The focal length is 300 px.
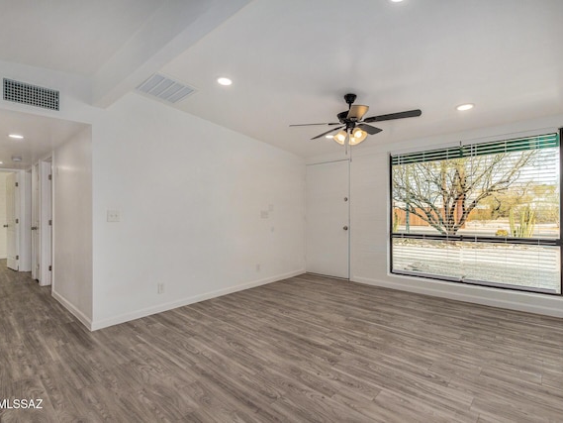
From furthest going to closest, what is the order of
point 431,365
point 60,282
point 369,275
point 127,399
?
1. point 369,275
2. point 60,282
3. point 431,365
4. point 127,399

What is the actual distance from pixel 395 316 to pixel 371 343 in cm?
91

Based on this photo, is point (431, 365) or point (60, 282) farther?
point (60, 282)

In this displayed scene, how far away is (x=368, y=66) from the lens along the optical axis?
2738 millimetres

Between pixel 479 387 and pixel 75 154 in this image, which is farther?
pixel 75 154

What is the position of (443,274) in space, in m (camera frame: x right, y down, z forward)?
(2.51, 0.98, 4.77)

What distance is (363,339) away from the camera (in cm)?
313

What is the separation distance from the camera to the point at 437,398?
2.20 metres

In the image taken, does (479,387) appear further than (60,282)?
No

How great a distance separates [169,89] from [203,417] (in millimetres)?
3142

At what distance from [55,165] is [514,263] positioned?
21.8 ft

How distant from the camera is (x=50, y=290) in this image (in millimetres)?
4754

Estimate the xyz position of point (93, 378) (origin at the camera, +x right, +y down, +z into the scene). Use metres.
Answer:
(-1.50, 1.33, 2.38)

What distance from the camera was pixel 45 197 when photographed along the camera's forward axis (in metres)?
5.00

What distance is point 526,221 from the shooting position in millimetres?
4080

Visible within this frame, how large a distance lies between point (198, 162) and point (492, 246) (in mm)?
4317

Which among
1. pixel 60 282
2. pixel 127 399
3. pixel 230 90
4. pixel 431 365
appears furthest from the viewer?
pixel 60 282

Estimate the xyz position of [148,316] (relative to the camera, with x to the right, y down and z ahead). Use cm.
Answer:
(-164, 130, 371)

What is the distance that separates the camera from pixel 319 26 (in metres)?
2.23

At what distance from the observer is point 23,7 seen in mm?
2118

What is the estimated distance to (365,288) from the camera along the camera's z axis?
16.8ft

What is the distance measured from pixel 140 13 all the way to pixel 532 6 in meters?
2.69

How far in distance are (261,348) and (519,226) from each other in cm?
374
